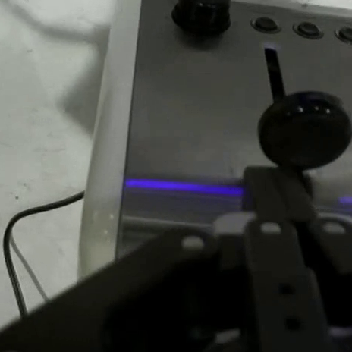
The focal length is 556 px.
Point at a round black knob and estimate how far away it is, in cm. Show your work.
Position in the image: (305, 130)
Edges: (258, 142), (350, 119)
Size in pixels = sqrt((350 - 258)^2 + (142 - 119)^2) = 95 px
Actual size ≈ 3.2 cm
Depth = focal length * actual size / size in pixels = 556 * 3.2 / 95 = 18.7 cm
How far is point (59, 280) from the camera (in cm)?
54.2
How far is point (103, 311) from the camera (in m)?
0.10
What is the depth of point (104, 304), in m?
0.10
